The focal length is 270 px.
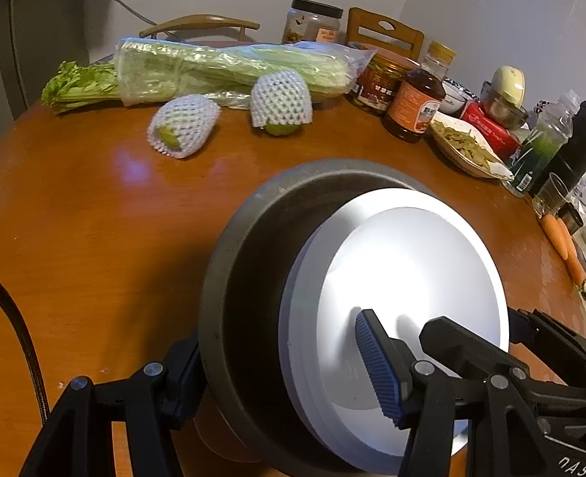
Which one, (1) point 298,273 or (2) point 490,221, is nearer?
(1) point 298,273

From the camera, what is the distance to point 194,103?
0.667 feet

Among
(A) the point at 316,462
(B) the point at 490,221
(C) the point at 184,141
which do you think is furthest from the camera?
(B) the point at 490,221

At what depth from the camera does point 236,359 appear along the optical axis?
0.080 metres

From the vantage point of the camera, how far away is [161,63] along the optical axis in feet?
0.723

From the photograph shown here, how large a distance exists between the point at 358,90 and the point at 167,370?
408 mm

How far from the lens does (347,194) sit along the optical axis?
12.1 centimetres

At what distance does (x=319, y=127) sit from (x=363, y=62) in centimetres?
11.1

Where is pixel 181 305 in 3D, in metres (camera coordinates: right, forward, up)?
(-0.068, 0.153, -0.040)

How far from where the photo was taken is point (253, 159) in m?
0.243

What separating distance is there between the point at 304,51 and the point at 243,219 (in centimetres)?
28.0

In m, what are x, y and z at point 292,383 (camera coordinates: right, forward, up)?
(0.000, 0.065, -0.039)

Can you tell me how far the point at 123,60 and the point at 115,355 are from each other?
0.283 m

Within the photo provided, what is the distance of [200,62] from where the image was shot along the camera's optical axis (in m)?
0.225

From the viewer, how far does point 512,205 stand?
33.6cm

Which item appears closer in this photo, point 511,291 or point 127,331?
point 127,331

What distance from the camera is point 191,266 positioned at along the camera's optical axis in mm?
169

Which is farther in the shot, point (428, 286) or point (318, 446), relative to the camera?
point (428, 286)

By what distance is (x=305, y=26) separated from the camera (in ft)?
1.180

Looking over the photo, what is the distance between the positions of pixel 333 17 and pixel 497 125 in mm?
360

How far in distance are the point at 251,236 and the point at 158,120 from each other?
0.171 metres

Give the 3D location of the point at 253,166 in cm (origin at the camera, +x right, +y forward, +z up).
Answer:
(-3.5, 23.7, 6.5)

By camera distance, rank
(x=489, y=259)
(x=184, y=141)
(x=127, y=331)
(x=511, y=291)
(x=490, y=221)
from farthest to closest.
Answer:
1. (x=490, y=221)
2. (x=511, y=291)
3. (x=184, y=141)
4. (x=127, y=331)
5. (x=489, y=259)
